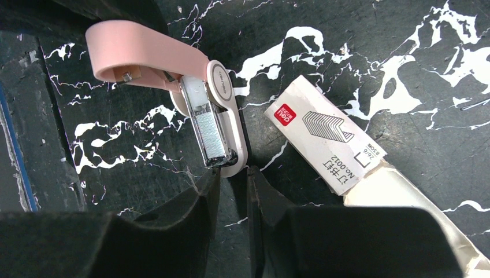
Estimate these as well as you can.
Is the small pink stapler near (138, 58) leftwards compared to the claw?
yes
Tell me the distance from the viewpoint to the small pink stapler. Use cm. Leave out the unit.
8.9
